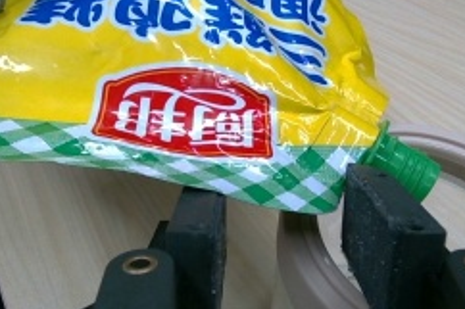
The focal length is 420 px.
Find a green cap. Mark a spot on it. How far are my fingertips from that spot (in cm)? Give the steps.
Where the fingertips would meet: at (282, 194), depth ≈ 11.2 cm
Green cap: at (389, 156), depth ≈ 11.0 cm
Ahead = object depth − fingertip depth = 11.0 − 11.2 = -0.2 cm
Right of the fingertips ≈ 2.8 cm
Down from the fingertips ≈ -1.0 cm
Distance = √(ahead² + right² + down²) = √((-0.2)² + 2.8² + (-1.0)²) = 3.0 cm
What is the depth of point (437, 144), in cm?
13.2
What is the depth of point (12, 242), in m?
0.21
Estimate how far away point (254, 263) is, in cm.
20.7
